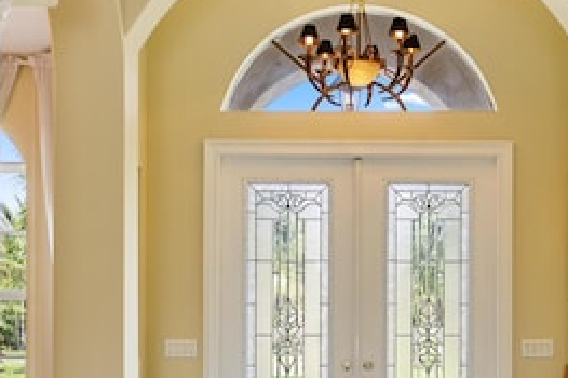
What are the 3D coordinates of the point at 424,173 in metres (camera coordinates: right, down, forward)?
(0.91, -0.10, 6.00)

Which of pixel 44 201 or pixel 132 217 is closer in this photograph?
pixel 132 217

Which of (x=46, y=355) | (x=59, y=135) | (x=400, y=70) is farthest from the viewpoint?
(x=46, y=355)

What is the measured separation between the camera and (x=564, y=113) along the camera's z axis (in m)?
5.89

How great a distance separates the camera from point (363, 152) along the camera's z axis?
19.6ft

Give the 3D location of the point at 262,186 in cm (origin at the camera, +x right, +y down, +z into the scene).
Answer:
(-13, -1, 608)

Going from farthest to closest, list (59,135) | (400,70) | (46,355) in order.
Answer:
1. (46,355)
2. (400,70)
3. (59,135)

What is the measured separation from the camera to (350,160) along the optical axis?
6043 mm

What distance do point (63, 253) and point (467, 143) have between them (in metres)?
2.66

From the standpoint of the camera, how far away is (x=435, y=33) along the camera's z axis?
6.07m

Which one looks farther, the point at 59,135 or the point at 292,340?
the point at 292,340

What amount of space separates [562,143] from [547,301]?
39.7 inches

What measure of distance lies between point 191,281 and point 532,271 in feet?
7.12

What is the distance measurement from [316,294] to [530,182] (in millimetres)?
1547

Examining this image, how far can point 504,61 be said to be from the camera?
5.96m

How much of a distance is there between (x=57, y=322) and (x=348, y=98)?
2433mm

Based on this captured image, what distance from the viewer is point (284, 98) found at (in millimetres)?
6138

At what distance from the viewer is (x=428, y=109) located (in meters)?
6.06

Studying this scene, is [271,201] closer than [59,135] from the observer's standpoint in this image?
No

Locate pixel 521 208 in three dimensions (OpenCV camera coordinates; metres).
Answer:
(1.52, 0.12, 5.88)

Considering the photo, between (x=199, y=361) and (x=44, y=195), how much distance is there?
5.66 feet

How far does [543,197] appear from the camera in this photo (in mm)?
5875

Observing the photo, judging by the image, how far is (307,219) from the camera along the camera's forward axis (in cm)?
606
